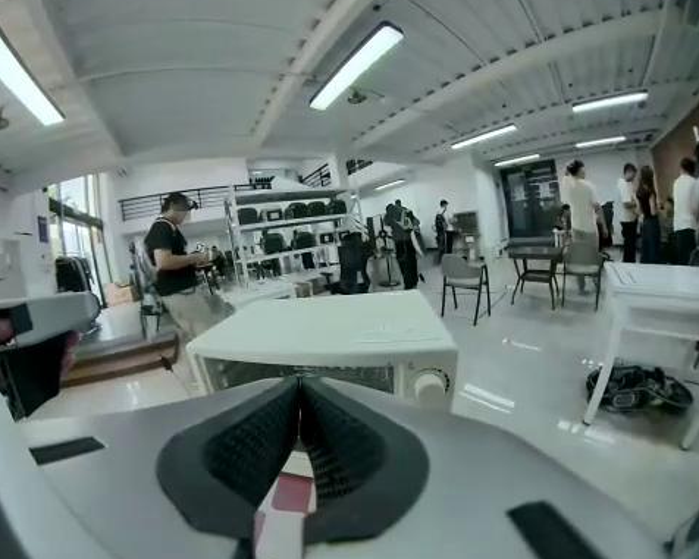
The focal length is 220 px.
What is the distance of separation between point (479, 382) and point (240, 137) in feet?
12.92

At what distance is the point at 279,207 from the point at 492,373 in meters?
2.89

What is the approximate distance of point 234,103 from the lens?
1.82 metres

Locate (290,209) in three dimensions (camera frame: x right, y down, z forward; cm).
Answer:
(-77.7, -94.8, 278.6)

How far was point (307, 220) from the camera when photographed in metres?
2.88

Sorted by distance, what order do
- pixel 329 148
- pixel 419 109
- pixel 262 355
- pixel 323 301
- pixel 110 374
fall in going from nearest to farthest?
pixel 262 355, pixel 323 301, pixel 110 374, pixel 419 109, pixel 329 148

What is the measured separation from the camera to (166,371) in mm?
1737

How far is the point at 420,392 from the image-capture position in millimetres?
264

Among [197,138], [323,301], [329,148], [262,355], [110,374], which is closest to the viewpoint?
[262,355]

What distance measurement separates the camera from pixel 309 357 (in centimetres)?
29.2

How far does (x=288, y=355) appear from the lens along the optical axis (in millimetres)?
296

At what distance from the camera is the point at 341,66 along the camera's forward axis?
4.467 ft

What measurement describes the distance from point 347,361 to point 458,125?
485.3 cm

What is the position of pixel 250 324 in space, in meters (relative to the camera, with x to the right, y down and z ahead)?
(-0.190, 0.092, 0.399)

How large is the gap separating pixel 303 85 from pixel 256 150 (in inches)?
50.35

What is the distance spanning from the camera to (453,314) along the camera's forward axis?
109.54 inches

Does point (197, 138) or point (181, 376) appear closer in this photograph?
point (181, 376)

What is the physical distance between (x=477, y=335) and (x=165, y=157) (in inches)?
167.65

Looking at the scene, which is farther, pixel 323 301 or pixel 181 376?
pixel 181 376

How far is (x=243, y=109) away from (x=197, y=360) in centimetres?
290.3

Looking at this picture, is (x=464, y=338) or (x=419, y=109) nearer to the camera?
(x=464, y=338)

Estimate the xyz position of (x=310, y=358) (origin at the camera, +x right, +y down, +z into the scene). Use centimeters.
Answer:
(-5.0, 10.9, 29.2)

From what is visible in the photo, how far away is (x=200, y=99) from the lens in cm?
153.3
